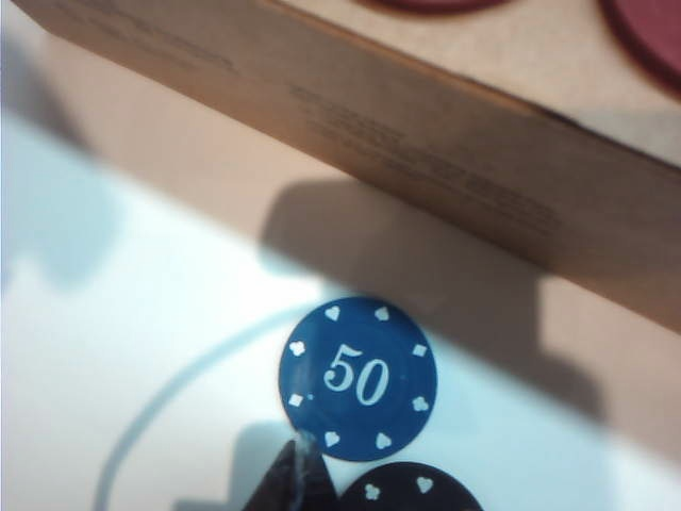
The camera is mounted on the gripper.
Input: Can the hand, opened 0.02 meters, get around the chip at (358, 375)? Reply YES or NO.
Output: NO
Input: Pick the farther one: the box or the chip at (358, 375). Reply in plain English.
Output: Of the box and the chip at (358, 375), the one with the larger depth is the chip.
